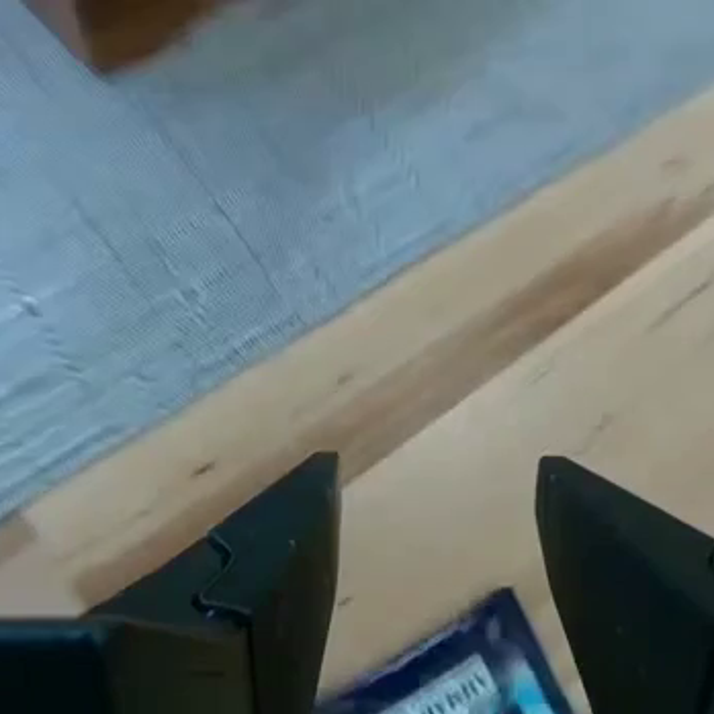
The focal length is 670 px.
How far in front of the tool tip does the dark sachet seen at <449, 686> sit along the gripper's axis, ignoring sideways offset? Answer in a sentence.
The gripper's remaining advance to be level with the dark sachet seen at <449, 686> is 33 mm.
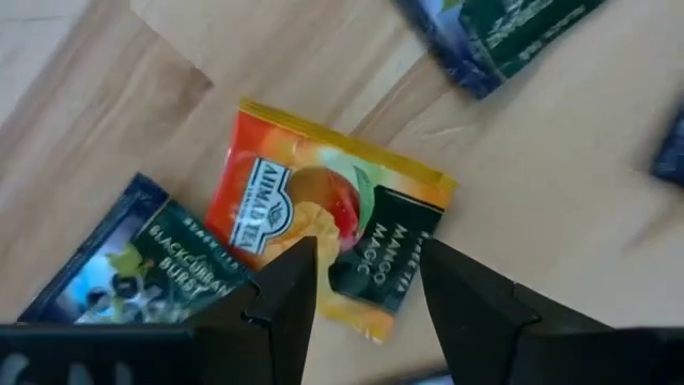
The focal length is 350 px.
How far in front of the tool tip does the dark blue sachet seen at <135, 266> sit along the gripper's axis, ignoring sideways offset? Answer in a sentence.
The gripper's remaining advance to be level with the dark blue sachet seen at <135, 266> is 6 mm.
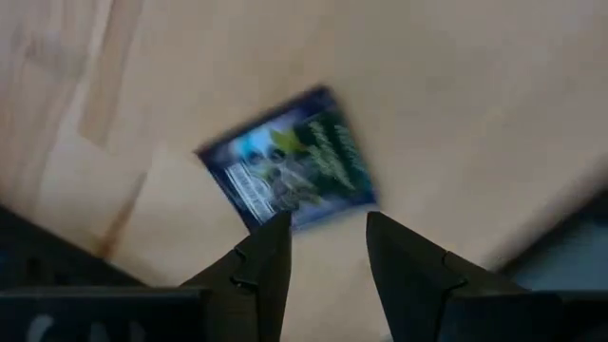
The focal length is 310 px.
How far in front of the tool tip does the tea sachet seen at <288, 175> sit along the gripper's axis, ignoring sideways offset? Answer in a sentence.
The gripper's remaining advance to be level with the tea sachet seen at <288, 175> is 53 mm.
